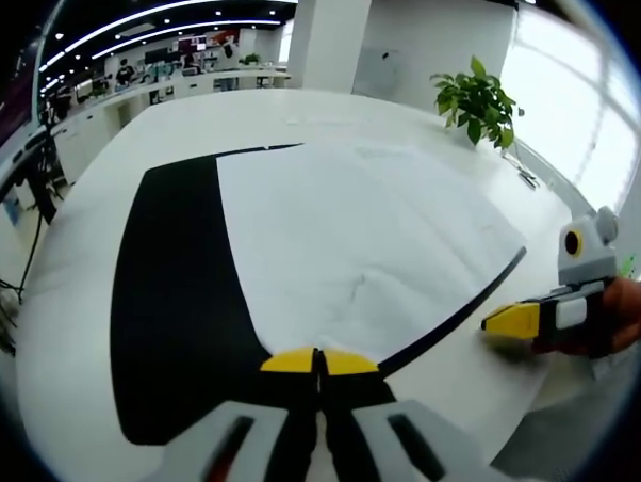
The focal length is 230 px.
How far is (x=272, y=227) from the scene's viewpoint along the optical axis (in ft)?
0.615

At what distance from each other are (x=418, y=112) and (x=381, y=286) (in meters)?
1.280

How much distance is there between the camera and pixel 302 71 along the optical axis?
214.4 centimetres

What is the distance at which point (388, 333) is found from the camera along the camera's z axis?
5.21 inches

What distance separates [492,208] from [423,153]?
0.673 feet

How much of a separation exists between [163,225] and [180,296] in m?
0.085

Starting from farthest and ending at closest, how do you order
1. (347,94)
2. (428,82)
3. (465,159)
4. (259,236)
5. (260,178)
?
(428,82), (347,94), (465,159), (260,178), (259,236)

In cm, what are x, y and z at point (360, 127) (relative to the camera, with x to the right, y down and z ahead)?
(9.4, -26.6, 47.4)

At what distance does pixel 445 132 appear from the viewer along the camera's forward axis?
2.446 ft

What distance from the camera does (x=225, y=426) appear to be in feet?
0.142

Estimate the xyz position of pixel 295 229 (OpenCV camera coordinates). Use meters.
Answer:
(-0.021, -0.010, 0.189)

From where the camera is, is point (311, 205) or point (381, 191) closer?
point (311, 205)

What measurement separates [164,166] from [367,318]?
0.313m

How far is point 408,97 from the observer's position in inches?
92.75

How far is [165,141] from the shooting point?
1.031 feet

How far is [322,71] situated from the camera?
7.217 ft

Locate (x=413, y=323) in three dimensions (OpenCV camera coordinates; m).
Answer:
(0.065, 0.057, 0.138)

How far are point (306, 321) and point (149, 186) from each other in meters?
0.248

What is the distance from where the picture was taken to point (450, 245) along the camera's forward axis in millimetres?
198

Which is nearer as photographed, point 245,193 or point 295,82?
point 245,193

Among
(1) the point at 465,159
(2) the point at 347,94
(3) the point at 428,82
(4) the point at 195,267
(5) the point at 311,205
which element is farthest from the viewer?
(3) the point at 428,82

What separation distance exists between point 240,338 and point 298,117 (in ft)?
1.576

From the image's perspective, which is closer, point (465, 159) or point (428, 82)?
point (465, 159)
